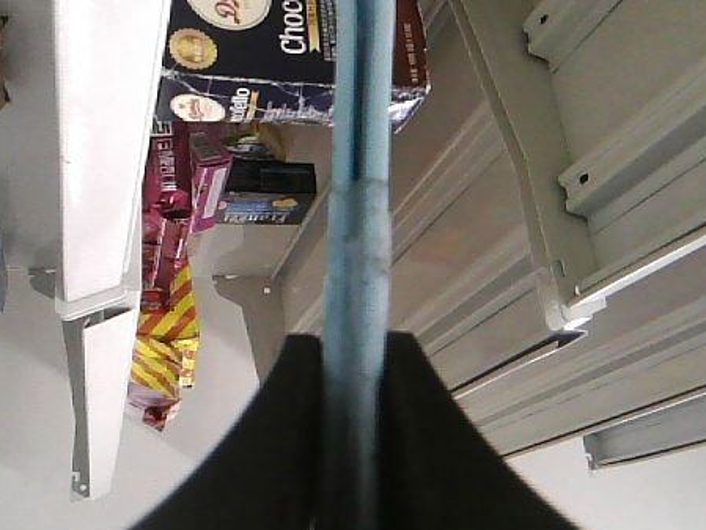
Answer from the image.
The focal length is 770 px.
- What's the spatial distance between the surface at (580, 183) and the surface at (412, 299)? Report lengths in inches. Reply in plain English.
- The surface at (580, 183) and the surface at (412, 299) are 12.7 in apart.
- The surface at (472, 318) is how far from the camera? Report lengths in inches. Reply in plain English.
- Looking through the camera, the surface at (472, 318) is about 25.4 in away.
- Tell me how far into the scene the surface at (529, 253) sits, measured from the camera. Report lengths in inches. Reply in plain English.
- The camera depth at the surface at (529, 253) is 20.9 in.
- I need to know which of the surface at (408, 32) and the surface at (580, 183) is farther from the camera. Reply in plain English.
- For the surface at (408, 32) versus the surface at (580, 183), the deeper object is the surface at (580, 183).
